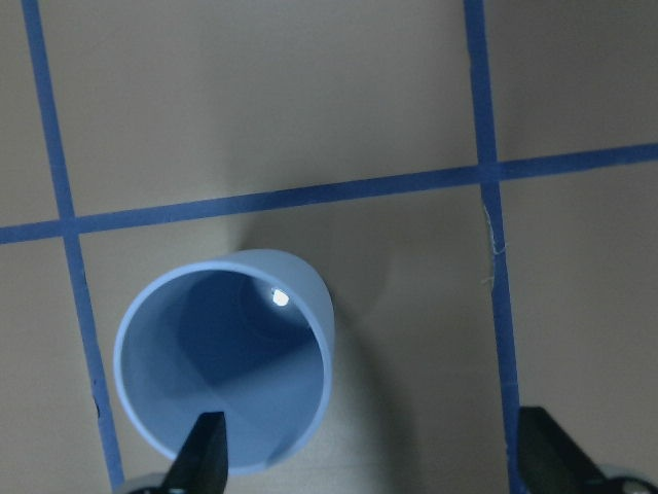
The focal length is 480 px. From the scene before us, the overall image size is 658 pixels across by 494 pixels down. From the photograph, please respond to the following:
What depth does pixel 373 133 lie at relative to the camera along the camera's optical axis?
0.828 ft

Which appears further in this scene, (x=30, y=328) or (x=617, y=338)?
(x=30, y=328)

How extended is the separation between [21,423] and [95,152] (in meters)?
0.17

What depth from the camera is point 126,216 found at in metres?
0.27

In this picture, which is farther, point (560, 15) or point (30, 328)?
point (30, 328)

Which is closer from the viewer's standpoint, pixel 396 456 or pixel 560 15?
pixel 560 15

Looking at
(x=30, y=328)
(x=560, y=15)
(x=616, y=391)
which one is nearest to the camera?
(x=560, y=15)

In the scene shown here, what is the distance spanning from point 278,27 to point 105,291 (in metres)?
0.18

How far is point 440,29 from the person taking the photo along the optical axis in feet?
0.80

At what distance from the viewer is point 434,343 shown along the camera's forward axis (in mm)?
264

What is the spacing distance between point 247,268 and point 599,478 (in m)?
0.12

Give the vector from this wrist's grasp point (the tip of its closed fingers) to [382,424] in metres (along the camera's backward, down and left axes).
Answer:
(-0.113, 0.043, -0.017)

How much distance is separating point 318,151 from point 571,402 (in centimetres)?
19.5

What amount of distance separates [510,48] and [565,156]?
6.2cm

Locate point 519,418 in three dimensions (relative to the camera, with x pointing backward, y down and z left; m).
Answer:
(-0.144, 0.051, -0.057)

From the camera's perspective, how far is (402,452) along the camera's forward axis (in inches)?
10.80

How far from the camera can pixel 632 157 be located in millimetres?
243

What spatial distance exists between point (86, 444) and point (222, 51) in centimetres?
24.6

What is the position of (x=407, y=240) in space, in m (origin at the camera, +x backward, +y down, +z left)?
(-0.258, -0.005, -0.041)

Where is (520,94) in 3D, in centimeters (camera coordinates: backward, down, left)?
(-24.4, -7.9, -9.7)

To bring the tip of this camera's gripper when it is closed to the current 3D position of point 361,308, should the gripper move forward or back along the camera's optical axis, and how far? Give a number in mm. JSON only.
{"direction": "forward", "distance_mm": 105}

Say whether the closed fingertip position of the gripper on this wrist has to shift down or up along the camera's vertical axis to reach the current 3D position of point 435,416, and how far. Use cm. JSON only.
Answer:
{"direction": "down", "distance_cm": 3.7}

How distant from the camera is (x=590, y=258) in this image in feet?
0.82

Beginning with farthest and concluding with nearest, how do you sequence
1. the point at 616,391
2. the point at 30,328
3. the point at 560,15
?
the point at 30,328 > the point at 616,391 > the point at 560,15

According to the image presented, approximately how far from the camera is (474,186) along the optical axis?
252mm

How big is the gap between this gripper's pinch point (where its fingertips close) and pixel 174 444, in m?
0.07

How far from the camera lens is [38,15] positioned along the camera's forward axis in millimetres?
260
